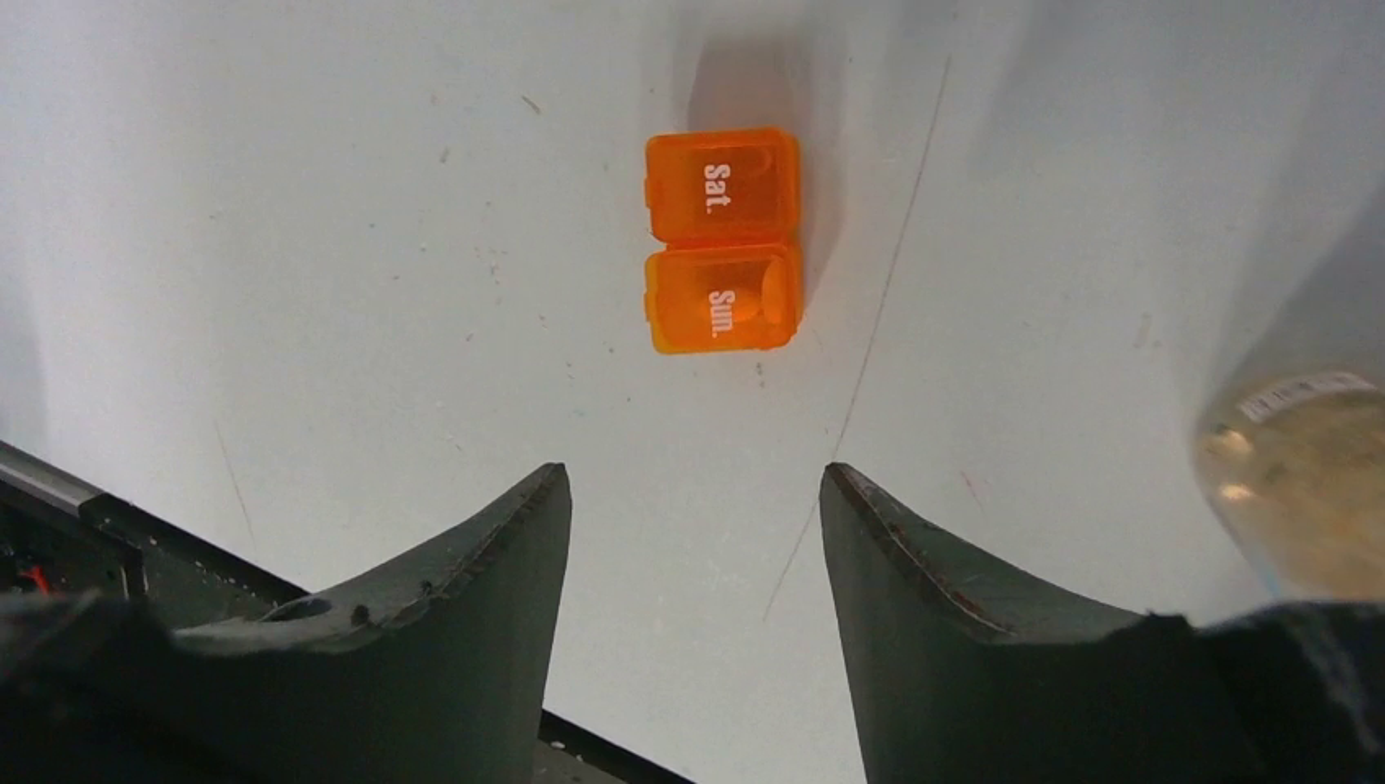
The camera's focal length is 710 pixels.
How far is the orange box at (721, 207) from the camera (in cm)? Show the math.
Real span: about 5.6 cm
Edge pixels: (719, 132), (725, 348)
Span in pixels = sqrt((725 - 719)^2 + (348 - 132)^2) = 216 px
Distance = focal length * real span / span in pixels = 710 * 5.6 / 216 = 18.4 cm
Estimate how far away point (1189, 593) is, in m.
0.204
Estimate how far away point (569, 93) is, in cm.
21.2
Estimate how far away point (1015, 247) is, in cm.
18.8
